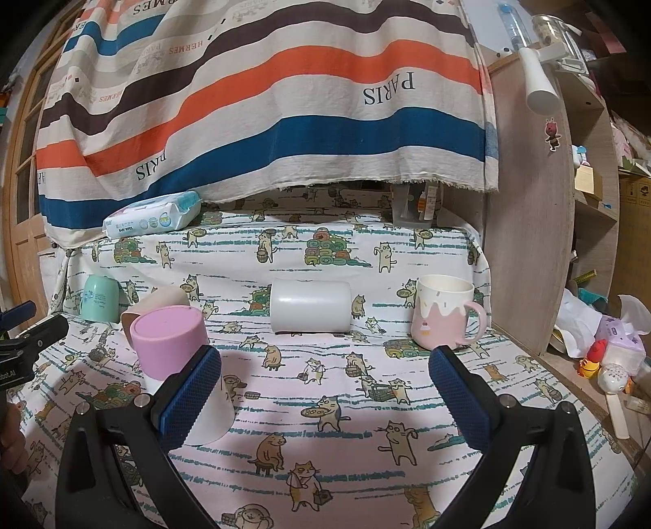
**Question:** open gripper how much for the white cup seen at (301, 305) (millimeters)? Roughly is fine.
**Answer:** 73

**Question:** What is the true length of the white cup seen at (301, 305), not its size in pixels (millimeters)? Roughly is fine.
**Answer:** 109

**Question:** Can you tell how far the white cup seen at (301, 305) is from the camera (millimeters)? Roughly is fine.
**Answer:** 335

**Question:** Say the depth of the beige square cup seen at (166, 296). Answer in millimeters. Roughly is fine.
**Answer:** 310

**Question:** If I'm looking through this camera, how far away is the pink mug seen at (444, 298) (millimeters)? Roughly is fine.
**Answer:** 288

